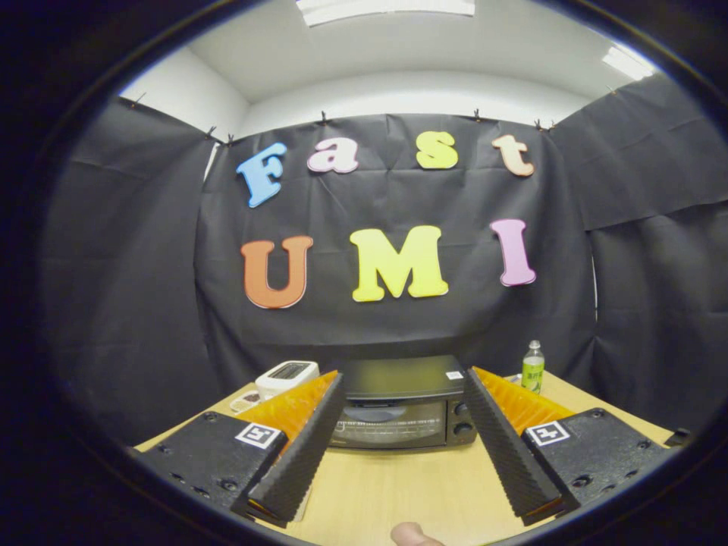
Q1. Can you measure the white appliance near (287, 376) to the small pale dish near (246, 400), in cm? Roughly is fine. Don't use digits.
A1. Twenty-seven centimetres.

Q2. Let me know the depth of the white appliance near (287, 376). Measure in cm. Roughly is fine. Don't use digits.
A2. Fifty-eight centimetres.

Q3. How far does the camera sit from the point at (343, 155), in cm? Roughly is fine. Don't use digits.
A3. One hundred five centimetres.

Q4. Depth of the toaster oven near (399, 406) from the viewer, in cm? Roughly is fine. Don't use digits.
A4. Thirty-seven centimetres.

Q5. In terms of distance to the camera, which is greater: the point at (283, 443) or the small pale dish near (246, 400)?
A5. The small pale dish near (246, 400).

Q6. Say the depth of the point at (248, 262). Measure in cm. Roughly is fine. Don't use digits.
A6. Ninety-seven centimetres.

Q7. Depth to the point at (381, 139), please. Measure in cm. Roughly is fine. Don't use digits.
A7. One hundred five centimetres.

